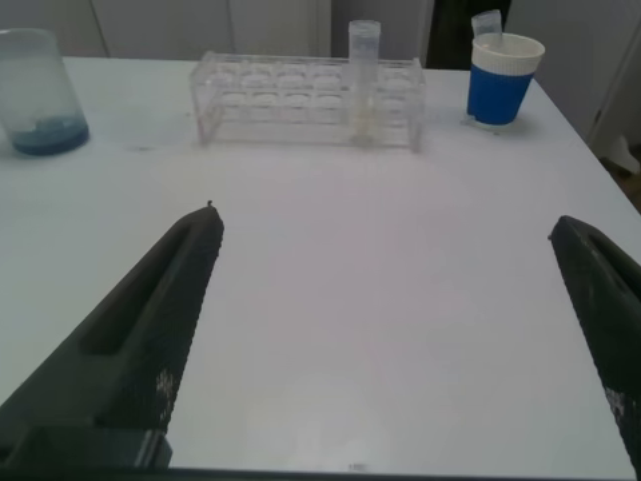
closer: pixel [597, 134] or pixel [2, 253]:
pixel [2, 253]
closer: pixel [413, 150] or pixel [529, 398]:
pixel [529, 398]
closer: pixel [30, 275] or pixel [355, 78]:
pixel [30, 275]
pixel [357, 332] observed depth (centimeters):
29.6
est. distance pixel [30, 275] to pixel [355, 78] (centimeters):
33.7
